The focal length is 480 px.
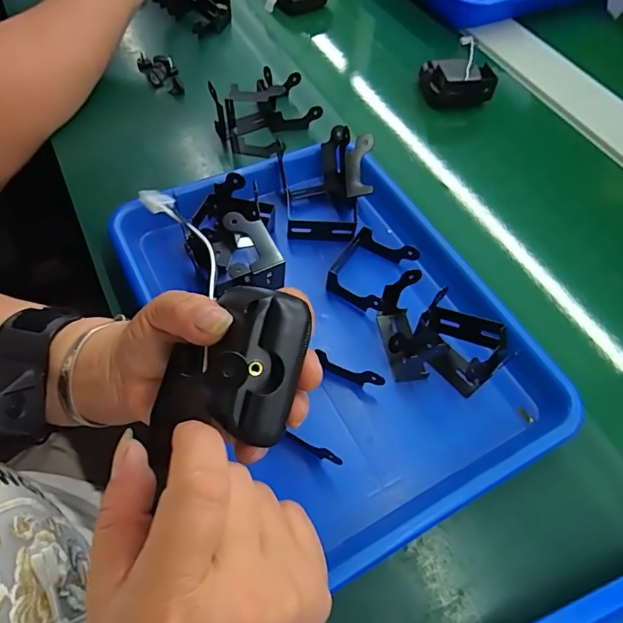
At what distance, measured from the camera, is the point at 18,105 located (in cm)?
43.6

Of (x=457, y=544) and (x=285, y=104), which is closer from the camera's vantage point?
(x=457, y=544)

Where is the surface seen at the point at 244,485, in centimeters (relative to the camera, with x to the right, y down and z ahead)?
(-2.5, 6.5, 17.8)

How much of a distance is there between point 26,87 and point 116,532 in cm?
43.3

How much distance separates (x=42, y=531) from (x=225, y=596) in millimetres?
135

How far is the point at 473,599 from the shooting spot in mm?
286

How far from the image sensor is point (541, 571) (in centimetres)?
29.7

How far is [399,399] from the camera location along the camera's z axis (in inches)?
13.91

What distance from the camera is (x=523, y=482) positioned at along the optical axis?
0.331 m

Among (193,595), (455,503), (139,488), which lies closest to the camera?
(193,595)

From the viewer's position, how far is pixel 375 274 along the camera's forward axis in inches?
16.29

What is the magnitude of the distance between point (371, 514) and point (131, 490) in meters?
0.174

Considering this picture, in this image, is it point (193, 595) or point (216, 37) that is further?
point (216, 37)

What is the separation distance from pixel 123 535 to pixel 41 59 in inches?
17.78

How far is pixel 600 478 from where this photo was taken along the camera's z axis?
0.338 meters

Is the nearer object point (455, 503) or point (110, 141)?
point (455, 503)

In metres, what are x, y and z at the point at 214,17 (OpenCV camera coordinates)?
(-0.123, -0.375, 0.607)

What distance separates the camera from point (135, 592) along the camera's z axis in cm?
14.4

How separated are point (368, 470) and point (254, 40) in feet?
1.970

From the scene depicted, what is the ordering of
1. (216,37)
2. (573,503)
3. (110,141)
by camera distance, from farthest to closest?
1. (216,37)
2. (110,141)
3. (573,503)

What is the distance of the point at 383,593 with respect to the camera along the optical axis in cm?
28.5

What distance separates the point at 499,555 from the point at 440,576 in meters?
0.042

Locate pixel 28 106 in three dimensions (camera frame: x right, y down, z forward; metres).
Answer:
(-0.263, -0.190, 0.442)
